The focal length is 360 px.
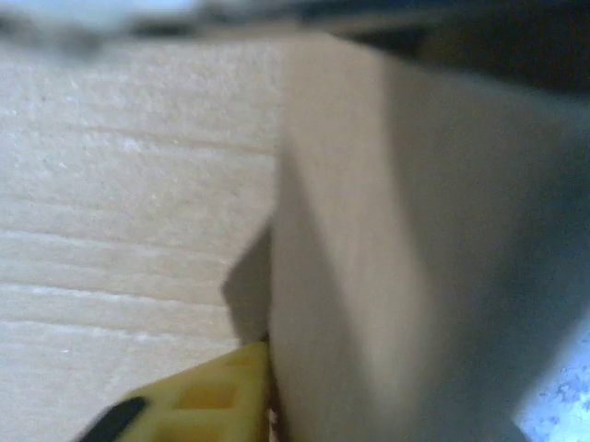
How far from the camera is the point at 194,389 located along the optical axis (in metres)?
0.071

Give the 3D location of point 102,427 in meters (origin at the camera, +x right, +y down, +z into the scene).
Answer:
(-0.031, 0.033, 0.056)

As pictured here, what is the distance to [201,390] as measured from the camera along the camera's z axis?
0.071 meters

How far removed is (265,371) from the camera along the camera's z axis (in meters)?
0.077

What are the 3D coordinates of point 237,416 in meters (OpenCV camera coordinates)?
(-0.010, 0.032, 0.059)

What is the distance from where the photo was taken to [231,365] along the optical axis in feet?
0.251

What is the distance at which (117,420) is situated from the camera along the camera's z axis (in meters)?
0.058

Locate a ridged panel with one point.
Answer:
(137,184)

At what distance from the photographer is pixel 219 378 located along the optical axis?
7.2 centimetres

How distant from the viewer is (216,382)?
71mm

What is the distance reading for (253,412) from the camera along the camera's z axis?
6.2 cm
